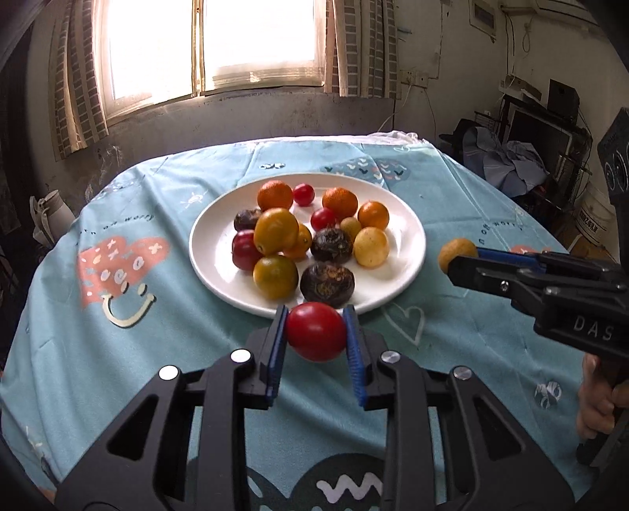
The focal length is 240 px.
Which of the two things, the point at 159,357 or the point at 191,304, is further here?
the point at 191,304

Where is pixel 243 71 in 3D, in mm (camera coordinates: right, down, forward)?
(-298, -750, 783)

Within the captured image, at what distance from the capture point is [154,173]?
0.46 meters

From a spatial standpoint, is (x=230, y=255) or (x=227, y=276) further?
(x=230, y=255)

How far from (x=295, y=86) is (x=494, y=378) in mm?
1125

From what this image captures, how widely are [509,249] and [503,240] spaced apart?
1.9 centimetres

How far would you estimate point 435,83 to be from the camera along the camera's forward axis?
0.96 meters

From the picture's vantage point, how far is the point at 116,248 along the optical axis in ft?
0.81

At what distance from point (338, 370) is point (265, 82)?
1.06 m

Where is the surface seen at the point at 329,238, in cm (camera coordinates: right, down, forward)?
(1.5, -1.1, 24.2)

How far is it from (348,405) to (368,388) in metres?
0.10

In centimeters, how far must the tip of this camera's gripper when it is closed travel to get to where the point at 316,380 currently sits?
6.8

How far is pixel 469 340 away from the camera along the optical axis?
172mm

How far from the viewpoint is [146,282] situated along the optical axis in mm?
213

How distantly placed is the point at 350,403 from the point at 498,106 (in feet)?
5.78

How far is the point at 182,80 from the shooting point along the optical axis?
2.305 ft

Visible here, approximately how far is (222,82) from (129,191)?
2.279ft

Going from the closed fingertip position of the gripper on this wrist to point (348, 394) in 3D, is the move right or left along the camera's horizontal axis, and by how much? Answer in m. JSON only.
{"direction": "right", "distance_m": 0.025}

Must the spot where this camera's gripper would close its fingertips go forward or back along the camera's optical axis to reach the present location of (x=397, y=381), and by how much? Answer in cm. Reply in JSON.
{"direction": "back", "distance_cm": 6.5}

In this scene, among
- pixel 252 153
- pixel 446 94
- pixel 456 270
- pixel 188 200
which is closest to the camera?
pixel 456 270

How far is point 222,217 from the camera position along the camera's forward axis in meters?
0.28

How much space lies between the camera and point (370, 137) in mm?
636

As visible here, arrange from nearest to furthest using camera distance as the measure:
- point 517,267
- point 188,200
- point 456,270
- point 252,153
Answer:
point 517,267
point 456,270
point 188,200
point 252,153

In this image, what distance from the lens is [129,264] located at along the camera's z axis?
0.751 feet

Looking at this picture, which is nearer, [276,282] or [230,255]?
[276,282]

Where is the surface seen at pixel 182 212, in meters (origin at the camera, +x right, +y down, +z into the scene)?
(-0.190, -0.054, 0.310)

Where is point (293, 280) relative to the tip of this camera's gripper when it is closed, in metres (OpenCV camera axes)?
(-0.017, -0.010, 0.064)
